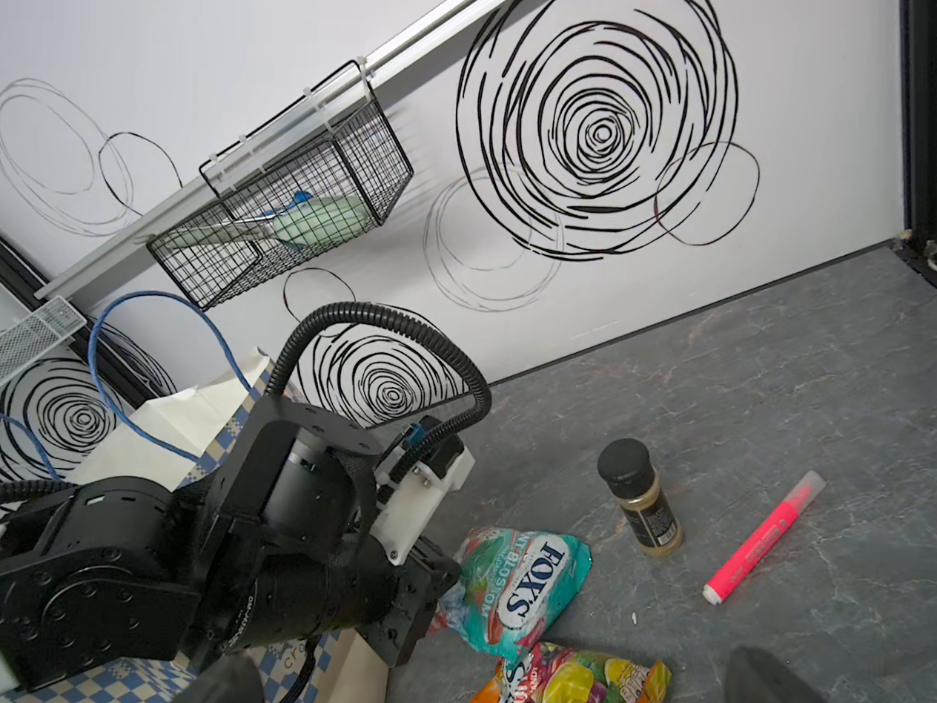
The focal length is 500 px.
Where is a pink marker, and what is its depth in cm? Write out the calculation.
Pixel: (762, 540)
Edge pixels: (708, 601), (820, 476)
Span in the image = √((820 − 708)² + (601 − 476)²) = 168 px
True span ≈ 13.5 cm
Distance = focal length × true span ÷ span in the image = 500 × 13.5 ÷ 168 = 40.2 cm
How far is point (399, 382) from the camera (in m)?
0.858
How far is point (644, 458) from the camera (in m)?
0.378
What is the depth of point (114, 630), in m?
0.217
